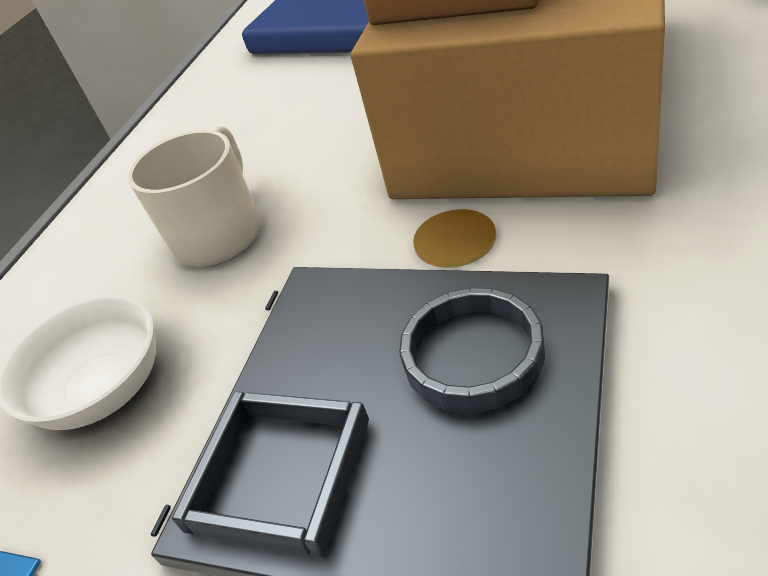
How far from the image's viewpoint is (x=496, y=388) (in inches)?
15.99

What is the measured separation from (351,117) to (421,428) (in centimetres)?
41.6

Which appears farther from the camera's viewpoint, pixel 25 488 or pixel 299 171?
pixel 299 171

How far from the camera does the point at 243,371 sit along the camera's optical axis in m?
0.486

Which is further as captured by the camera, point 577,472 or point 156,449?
point 156,449

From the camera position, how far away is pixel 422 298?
498mm

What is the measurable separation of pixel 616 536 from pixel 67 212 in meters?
0.613

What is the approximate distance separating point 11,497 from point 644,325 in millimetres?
436

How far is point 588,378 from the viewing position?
41.8 cm

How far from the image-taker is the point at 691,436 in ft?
1.291

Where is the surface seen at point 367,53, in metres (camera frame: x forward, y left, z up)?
(0.518, 0.012, 0.174)

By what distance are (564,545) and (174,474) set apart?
0.818ft

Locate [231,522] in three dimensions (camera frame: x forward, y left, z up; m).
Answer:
(0.381, 0.083, -0.128)

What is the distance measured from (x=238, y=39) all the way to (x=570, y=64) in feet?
1.991

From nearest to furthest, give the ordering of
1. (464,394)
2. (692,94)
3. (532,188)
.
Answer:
(464,394) < (532,188) < (692,94)

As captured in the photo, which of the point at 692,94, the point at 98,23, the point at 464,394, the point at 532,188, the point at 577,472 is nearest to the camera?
the point at 577,472

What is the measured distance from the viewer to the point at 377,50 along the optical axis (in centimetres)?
51.6

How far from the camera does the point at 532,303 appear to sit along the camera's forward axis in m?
0.471

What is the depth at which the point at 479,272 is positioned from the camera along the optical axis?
19.85 inches

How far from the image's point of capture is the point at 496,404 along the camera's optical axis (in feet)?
1.356

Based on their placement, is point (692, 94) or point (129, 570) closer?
point (129, 570)

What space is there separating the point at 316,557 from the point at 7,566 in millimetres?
202

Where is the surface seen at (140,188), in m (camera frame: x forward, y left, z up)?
(0.554, 0.193, 0.079)
